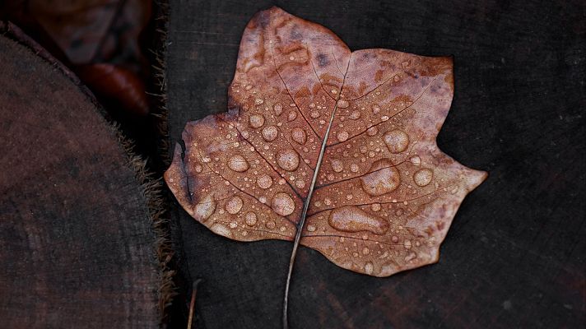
the small water droplet at <381, 178> grip opening (centimetres): 1
3D dist the water droplet at <356, 220> to the dried leaf fragment at <327, 150> (centimetres): 3
the water droplet at <356, 220> size along longest axis (centimetres): 2
lens-to-water droplet at <356, 220> distance (centimetres): 22
